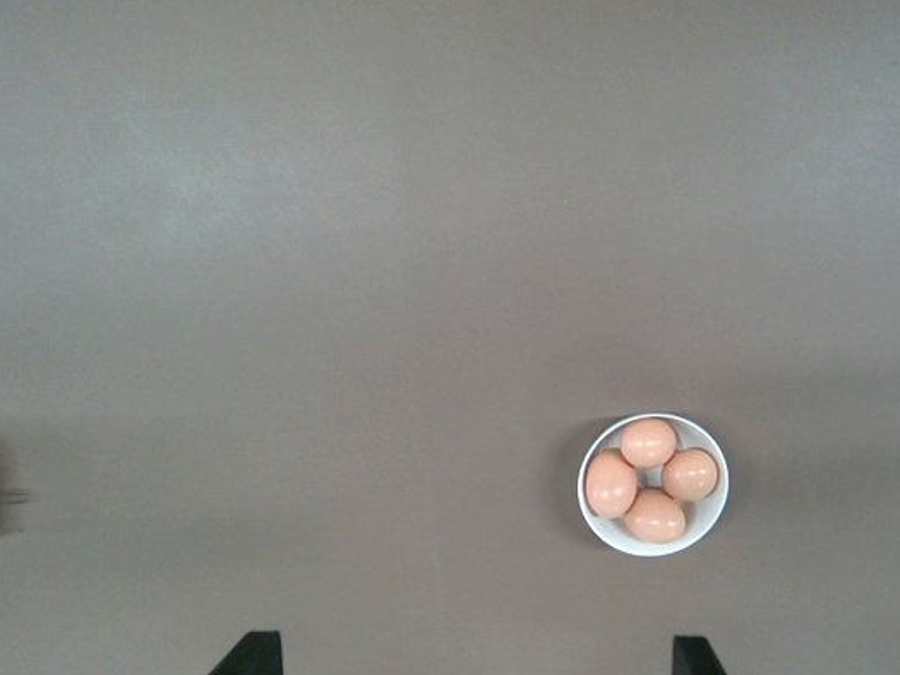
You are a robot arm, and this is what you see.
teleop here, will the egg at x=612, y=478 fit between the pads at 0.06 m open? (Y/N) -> Y
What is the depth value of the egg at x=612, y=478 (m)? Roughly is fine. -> 0.52
